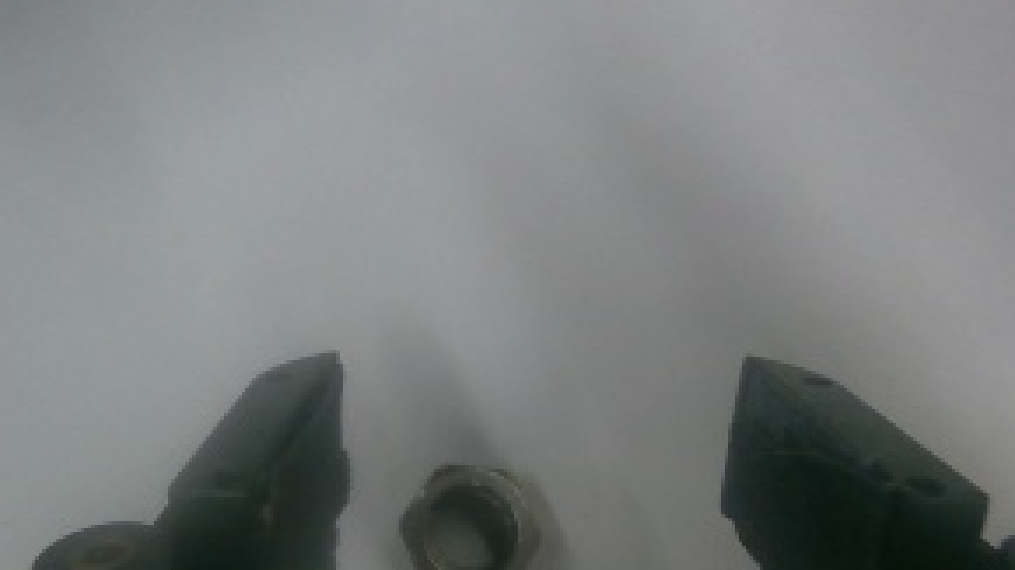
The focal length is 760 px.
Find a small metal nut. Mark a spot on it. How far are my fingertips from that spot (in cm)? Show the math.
Where the fingertips would meet: at (520, 417), depth ≈ 11.2 cm
Small metal nut: at (484, 501), depth ≈ 12.9 cm
Forward = object depth − fingertip depth = 12.9 − 11.2 = 1.7 cm
Right of the fingertips ≈ -0.5 cm
Down from the fingertips ≈ 1.5 cm
Total distance = √(forward² + right² + down²) = √(1.7² + (-0.5)² + 1.5²) = 2.3 cm
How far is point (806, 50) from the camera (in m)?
0.15
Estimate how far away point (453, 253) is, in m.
0.15
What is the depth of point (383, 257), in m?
0.15
